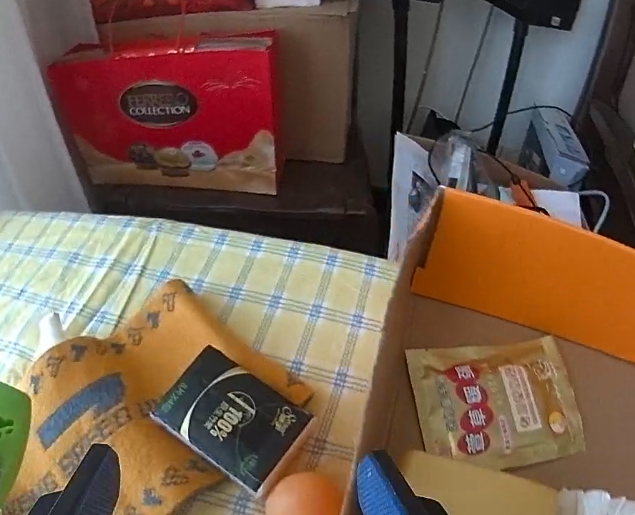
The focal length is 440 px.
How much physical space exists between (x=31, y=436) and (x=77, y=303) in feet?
0.379

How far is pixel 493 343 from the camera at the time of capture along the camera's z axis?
0.935 ft

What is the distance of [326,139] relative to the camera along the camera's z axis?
0.683m

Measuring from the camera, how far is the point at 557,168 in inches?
28.55

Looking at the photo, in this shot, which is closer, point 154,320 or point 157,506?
point 157,506

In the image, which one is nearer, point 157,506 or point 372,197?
point 157,506

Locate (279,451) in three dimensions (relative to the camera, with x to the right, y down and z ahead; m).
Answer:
(-0.017, 0.094, 0.198)

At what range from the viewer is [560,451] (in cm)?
23.2

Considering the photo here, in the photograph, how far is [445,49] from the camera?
832mm

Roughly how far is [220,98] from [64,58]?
247 millimetres

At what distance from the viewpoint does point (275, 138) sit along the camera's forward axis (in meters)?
0.586

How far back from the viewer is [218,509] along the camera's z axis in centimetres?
20.2

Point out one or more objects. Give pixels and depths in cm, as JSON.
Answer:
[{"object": "open orange box", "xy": [556, 271], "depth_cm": 25.8}, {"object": "orange ball", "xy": [304, 506], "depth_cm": 18.0}, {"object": "dark carton", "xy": [242, 428], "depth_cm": 20.3}]

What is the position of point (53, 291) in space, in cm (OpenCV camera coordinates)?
(-20.3, 2.1, 29.8)

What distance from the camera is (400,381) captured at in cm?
25.9

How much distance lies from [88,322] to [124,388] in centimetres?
8.5

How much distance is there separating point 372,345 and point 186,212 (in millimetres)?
446

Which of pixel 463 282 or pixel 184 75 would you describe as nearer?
pixel 463 282
